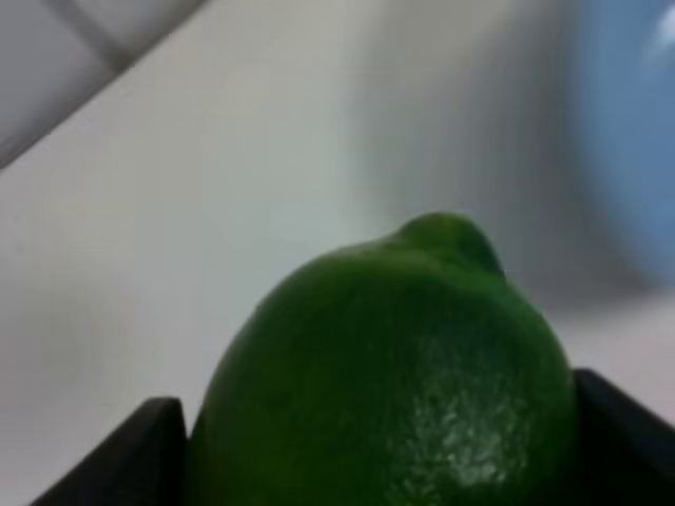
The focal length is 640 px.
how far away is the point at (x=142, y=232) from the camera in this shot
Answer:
30.8 centimeters
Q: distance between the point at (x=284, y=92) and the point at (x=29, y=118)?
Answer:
12.3 centimeters
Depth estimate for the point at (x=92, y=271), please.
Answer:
31.0 centimeters
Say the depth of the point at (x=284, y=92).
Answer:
30.3 centimeters
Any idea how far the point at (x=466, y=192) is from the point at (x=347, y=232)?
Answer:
5.9 centimeters
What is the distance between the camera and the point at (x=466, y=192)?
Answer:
30.1 centimeters
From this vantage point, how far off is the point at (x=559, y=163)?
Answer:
29.8 centimeters
